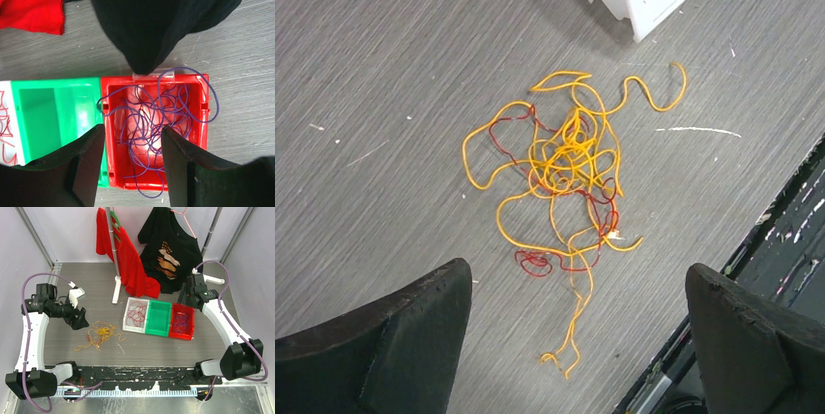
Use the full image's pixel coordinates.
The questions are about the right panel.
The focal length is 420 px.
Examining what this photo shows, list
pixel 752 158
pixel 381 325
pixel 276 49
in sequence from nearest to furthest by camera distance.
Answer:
1. pixel 381 325
2. pixel 276 49
3. pixel 752 158

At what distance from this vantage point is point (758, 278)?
0.368 metres

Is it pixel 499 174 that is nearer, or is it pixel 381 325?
pixel 381 325

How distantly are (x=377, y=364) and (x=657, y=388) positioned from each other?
0.338 m

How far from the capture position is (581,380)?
359mm

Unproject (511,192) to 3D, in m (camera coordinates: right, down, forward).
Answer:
(-0.031, -0.012, 0.346)

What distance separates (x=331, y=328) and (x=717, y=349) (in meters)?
0.094

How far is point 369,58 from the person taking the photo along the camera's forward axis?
33.2cm

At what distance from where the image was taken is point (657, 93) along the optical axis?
1.155 feet

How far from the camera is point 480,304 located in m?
0.348

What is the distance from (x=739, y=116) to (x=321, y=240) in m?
0.360

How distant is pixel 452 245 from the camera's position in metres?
0.344

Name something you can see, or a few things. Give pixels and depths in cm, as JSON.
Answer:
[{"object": "knot", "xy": [566, 172], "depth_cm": 34.8}]

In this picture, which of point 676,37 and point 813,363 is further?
point 676,37

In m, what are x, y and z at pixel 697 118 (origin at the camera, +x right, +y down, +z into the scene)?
(0.129, -0.077, 0.356)

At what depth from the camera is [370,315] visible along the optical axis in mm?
96

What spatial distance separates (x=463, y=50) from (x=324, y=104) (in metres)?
0.112

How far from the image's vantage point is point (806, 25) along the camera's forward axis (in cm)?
36.0
